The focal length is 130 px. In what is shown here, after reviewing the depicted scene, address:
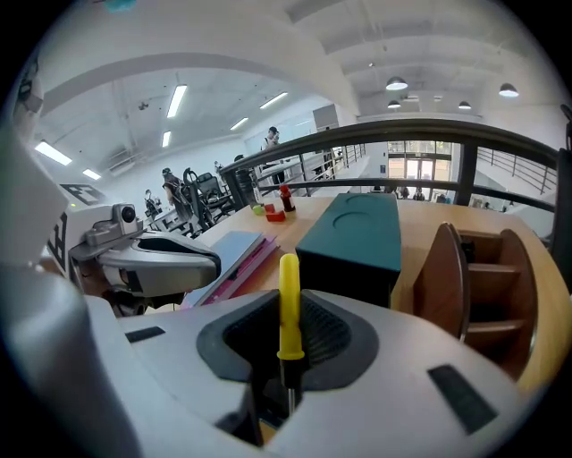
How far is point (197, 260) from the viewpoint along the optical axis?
93mm

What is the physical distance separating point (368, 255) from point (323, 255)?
0.200 feet

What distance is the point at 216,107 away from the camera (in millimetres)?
3531

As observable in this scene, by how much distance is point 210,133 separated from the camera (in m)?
4.63

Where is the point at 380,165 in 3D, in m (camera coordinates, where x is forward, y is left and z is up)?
(5.567, -4.464, 2.826)

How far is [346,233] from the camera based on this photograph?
0.696 ft

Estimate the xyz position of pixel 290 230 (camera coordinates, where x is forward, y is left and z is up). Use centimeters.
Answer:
(39.7, -0.5, -2.0)

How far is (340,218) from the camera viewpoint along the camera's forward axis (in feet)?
0.83

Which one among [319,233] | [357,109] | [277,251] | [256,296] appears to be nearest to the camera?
[256,296]

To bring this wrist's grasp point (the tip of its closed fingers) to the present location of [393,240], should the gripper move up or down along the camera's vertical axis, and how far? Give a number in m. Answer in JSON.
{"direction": "up", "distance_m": 0.028}

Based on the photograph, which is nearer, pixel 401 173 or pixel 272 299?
pixel 272 299

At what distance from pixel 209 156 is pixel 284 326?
6.58m

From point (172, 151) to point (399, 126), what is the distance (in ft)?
21.29

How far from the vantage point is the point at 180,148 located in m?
3.98

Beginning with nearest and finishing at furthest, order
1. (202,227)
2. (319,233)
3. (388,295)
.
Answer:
1. (388,295)
2. (319,233)
3. (202,227)

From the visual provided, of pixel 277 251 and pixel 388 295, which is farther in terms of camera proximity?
pixel 277 251

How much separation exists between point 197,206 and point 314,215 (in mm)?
1209

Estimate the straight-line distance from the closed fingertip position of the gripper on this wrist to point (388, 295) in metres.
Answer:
0.13

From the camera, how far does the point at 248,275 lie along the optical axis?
0.27 metres

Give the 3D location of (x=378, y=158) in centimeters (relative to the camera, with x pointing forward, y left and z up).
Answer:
(543.9, -431.6, 313.5)

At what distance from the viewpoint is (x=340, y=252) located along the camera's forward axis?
0.588 feet

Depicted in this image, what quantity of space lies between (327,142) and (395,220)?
0.47 m

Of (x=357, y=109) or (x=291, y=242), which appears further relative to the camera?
(x=357, y=109)

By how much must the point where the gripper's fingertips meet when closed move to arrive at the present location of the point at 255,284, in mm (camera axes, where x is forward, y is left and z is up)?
(144, 62, -70)

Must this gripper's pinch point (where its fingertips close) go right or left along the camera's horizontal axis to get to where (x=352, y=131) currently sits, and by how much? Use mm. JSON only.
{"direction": "right", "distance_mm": 253}

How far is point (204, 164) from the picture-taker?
481.6 centimetres

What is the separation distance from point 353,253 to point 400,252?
0.212 ft
